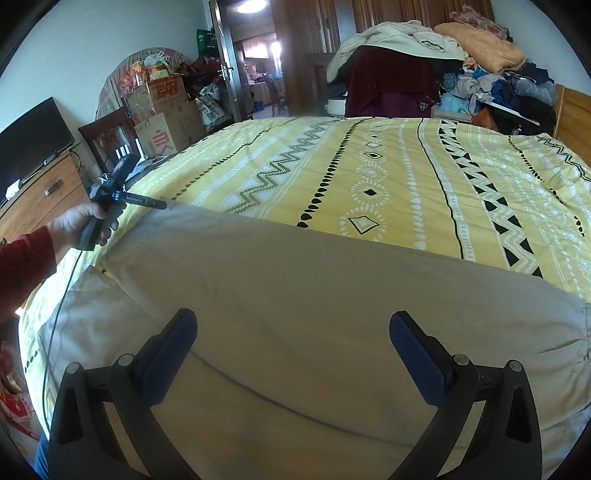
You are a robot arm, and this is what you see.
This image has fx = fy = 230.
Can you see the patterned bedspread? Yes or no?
Yes
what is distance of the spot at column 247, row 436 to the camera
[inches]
Roughly 4.3 inches
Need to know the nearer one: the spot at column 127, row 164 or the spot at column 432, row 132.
The spot at column 127, row 164
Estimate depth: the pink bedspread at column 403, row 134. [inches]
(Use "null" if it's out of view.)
null
